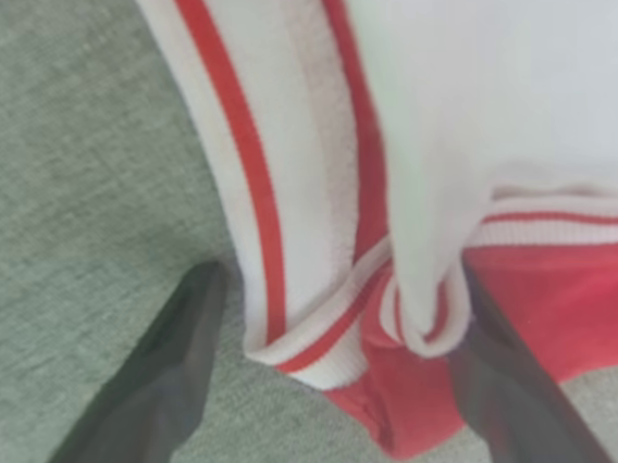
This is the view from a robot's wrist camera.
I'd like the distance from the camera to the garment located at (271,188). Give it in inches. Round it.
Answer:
It's roughly 3 inches from the lens.
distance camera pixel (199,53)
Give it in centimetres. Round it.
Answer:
7 centimetres.
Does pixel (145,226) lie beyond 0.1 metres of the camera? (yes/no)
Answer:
No.
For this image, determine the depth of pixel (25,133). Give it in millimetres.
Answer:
Pixel (25,133) sits about 79 millimetres away.
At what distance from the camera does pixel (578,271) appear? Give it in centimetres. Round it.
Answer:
That's 10 centimetres.
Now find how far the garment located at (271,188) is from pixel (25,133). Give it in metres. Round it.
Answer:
Somewhere around 0.04 metres.
